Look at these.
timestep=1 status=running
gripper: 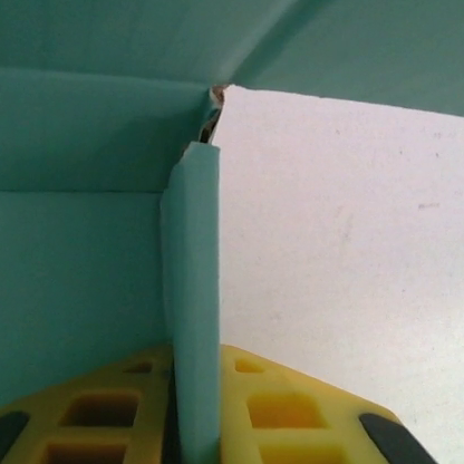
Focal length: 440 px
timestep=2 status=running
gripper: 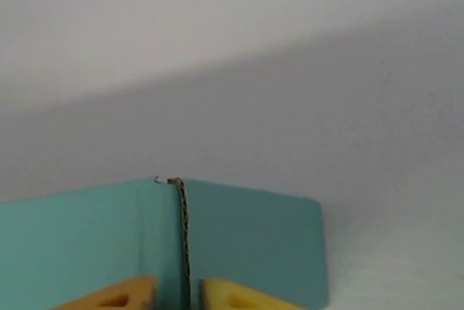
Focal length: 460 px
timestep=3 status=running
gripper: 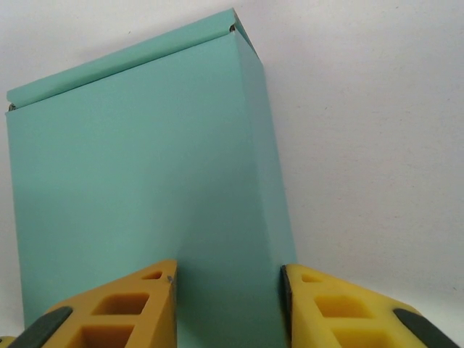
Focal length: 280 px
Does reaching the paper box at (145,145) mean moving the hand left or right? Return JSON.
{"result": "left"}

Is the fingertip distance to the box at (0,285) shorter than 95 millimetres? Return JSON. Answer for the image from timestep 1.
{"result": true}

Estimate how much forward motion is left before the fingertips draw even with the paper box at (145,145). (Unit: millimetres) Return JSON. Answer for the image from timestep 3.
{"result_mm": 22}

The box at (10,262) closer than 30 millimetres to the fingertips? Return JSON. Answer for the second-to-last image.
{"result": false}

